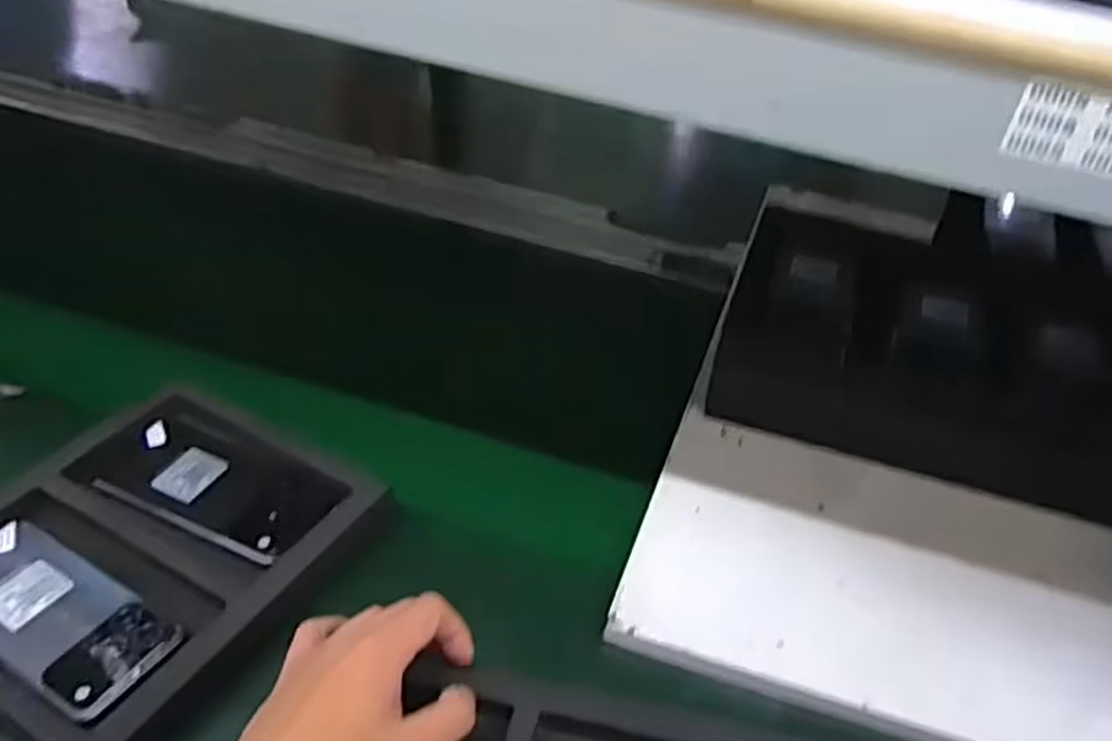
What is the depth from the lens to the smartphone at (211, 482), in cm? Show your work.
Edge pixels: (109, 437), (310, 533)
Physical size parallel to the image plane ≈ 15.7 cm
Size in the image = √((310 - 109)² + (533 - 437)²) = 223 px
Focal length ≈ 820 px
Distance = focal length · physical size / size in the image = 820 · 15.7 / 223 = 57.7 cm
